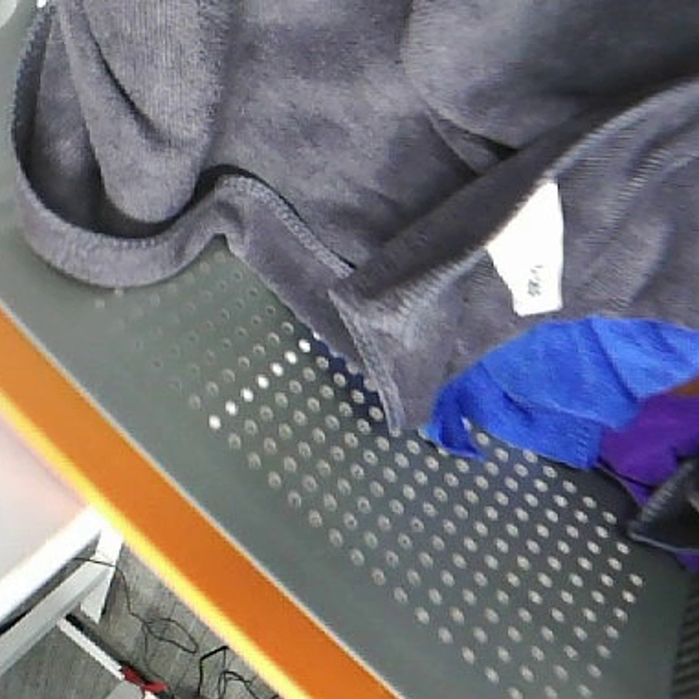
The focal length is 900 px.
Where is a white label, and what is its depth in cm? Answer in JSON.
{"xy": [531, 257], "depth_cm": 25.5}
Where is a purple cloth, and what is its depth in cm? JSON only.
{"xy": [674, 432], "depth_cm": 36.2}
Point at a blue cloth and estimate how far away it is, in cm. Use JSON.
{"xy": [600, 377], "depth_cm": 32.9}
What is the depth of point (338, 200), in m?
0.338
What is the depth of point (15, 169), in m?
0.295
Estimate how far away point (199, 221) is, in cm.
34.8
